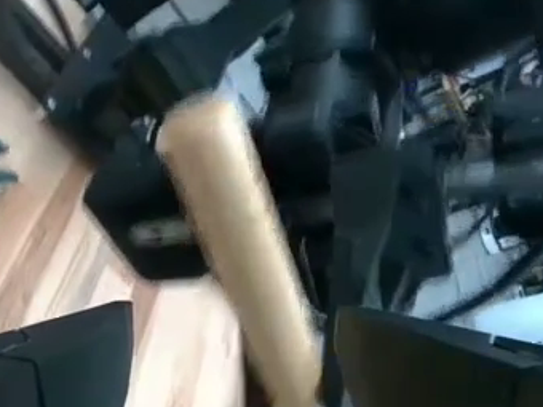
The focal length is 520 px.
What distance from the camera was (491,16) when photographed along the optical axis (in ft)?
0.780

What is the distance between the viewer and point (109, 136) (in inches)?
21.34

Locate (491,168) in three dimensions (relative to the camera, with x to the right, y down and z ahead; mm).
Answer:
(69, -11, 178)

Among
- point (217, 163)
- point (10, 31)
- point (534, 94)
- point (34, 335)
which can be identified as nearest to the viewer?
point (34, 335)

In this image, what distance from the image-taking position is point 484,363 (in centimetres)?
7.0

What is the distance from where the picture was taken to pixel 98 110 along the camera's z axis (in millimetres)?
529

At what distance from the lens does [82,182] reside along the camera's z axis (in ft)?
1.730

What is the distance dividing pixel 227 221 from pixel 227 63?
41.0 centimetres

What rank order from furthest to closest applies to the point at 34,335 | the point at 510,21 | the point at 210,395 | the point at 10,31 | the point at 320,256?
the point at 210,395 → the point at 10,31 → the point at 510,21 → the point at 320,256 → the point at 34,335

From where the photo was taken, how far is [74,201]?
507mm

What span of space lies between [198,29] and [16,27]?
18.1 centimetres

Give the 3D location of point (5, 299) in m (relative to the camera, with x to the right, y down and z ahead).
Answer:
(-0.222, 0.080, 0.400)

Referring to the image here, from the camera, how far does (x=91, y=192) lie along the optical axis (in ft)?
0.663

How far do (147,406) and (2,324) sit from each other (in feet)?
0.588

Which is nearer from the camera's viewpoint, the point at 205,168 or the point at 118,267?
the point at 205,168

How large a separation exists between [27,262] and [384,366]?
0.417m

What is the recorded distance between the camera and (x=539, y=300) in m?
5.792

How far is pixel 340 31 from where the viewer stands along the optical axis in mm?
243

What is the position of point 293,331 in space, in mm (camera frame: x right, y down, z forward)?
(5, 32, 131)

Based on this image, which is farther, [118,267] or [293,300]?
[118,267]

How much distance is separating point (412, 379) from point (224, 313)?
612 millimetres

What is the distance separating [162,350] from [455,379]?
512mm

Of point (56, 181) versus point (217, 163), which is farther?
point (56, 181)
